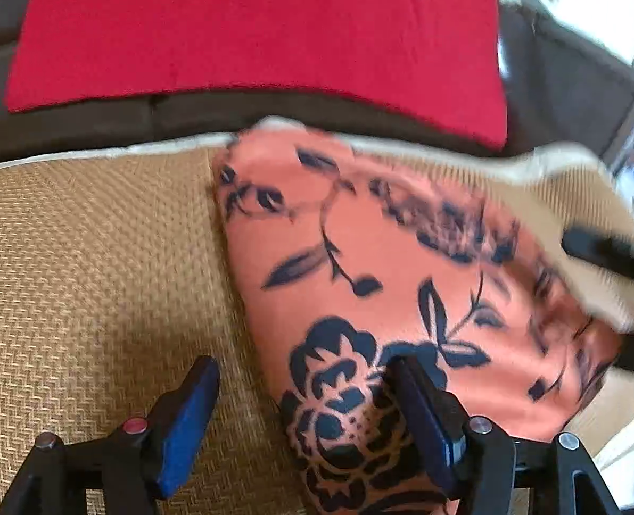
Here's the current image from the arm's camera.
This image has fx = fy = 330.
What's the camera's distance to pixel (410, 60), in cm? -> Approximately 40.5 centimeters.
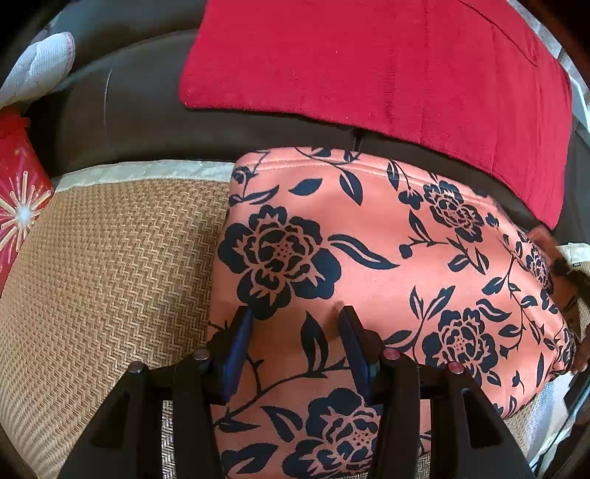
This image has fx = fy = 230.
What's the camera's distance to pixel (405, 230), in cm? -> Approximately 17.0 centimeters.
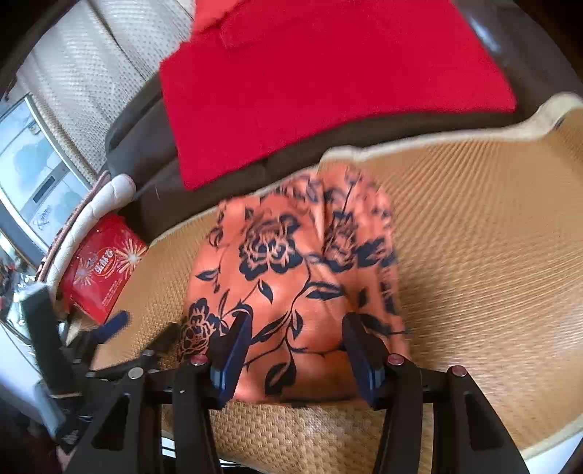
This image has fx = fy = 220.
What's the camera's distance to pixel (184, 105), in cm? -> Approximately 46.5 centimeters.
